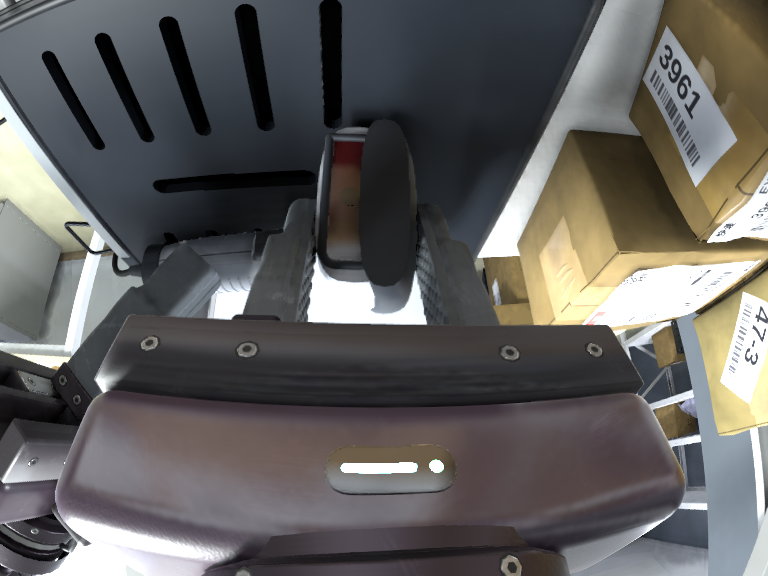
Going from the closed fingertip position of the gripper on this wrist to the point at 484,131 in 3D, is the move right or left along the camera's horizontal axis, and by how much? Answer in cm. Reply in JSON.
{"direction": "right", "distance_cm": 5.3}

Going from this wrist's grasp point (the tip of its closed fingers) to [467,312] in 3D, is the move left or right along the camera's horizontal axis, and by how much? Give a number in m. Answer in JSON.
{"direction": "right", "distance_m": 0.030}

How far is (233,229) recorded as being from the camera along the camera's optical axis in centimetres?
22.6

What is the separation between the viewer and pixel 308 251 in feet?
0.415

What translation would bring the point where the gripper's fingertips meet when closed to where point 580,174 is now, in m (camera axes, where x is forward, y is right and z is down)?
(0.019, 0.108, -0.031)

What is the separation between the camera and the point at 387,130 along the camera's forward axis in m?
0.146

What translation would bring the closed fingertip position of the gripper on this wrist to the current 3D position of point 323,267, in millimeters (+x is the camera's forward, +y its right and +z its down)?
(-27, -13, 20)

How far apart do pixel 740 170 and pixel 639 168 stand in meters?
0.082

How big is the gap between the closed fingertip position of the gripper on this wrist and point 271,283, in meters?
0.065

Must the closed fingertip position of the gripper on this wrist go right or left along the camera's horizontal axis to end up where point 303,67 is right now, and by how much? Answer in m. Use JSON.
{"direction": "left", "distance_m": 0.022}

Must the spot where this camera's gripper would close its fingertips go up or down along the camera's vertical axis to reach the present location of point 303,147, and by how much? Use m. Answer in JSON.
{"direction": "up", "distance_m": 0.037}

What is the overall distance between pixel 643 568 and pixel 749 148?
474.4cm

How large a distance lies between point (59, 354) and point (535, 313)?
1.430 meters

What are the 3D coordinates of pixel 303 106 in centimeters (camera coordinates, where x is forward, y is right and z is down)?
(14.8, -3.3, -7.4)

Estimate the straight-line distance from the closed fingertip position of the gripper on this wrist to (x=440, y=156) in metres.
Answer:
0.053

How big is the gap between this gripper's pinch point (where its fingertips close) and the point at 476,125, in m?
0.066

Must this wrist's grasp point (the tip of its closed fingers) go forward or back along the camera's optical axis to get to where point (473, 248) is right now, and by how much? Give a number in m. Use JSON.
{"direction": "forward", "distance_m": 0.101}

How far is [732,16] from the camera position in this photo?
0.076 meters

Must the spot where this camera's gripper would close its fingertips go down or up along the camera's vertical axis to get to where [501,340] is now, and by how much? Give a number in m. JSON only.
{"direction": "down", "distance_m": 0.038}

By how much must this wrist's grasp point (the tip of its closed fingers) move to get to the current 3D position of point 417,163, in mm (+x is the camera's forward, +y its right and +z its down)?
(23, 24, -33)
